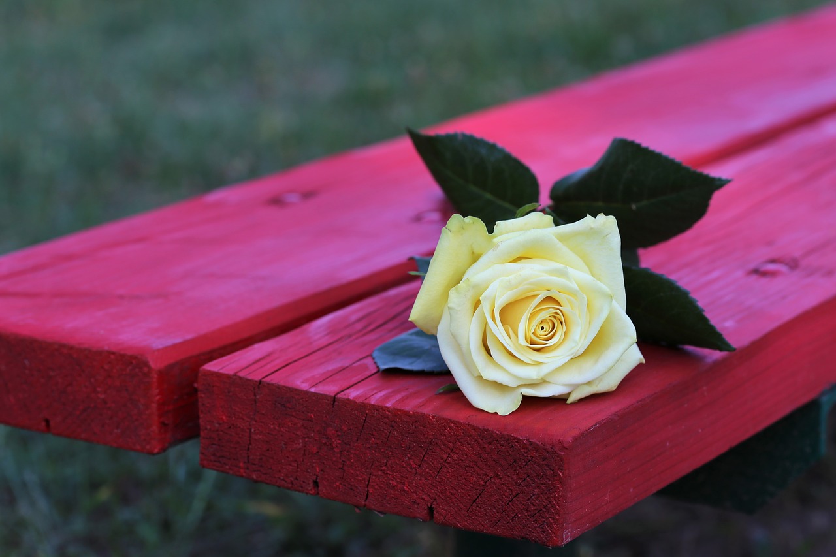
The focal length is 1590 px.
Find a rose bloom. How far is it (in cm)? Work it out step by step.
Position in the image: (528, 309)
Opposite edges: (421, 288), (633, 330)
Span in the image = sqrt((633 - 421)**2 + (330 - 288)**2) = 216 px
Physical span ~ 8.2 cm
Distance from the camera = focal length * physical span / span in the image = 1590 * 8.2 / 216 = 60.4 cm
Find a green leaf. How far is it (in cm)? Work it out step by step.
Position in the image: (636, 193)
Opposite edges: (552, 190), (726, 183)
Span in the image = sqrt((726 - 552)**2 + (190 - 183)**2) = 174 px
Physical span ~ 7.6 cm
Distance from the camera = focal length * physical span / span in the image = 1590 * 7.6 / 174 = 69.4 cm
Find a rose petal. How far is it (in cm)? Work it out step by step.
Position in the image: (529, 251)
Opposite edges: (467, 270), (620, 251)
Span in the image = sqrt((620 - 467)**2 + (270 - 251)**2) = 154 px
Physical span ~ 5.9 cm
Distance from the camera = focal length * physical span / span in the image = 1590 * 5.9 / 154 = 60.9 cm
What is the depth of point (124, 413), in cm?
68.5
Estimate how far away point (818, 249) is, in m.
0.81
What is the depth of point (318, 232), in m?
0.85
